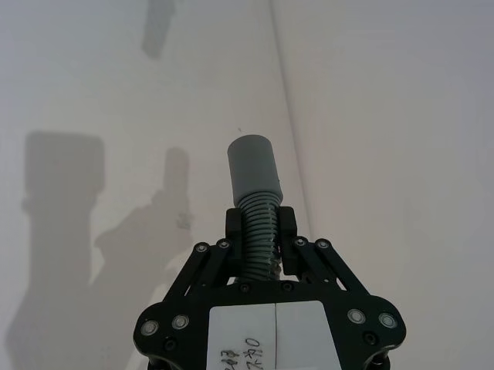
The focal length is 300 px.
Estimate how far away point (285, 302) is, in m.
0.114
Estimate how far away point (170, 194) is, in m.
0.298
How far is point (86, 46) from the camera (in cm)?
27.2
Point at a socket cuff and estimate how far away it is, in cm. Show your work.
Position in the image: (254, 165)
Edges: (230, 173), (275, 167)
Size in the image = √((275 - 230)² + (173 - 167)²) = 45 px
Real size ≈ 2.6 cm
Depth = focal length × real size / size in the image = 300 × 2.6 / 45 = 17.3 cm
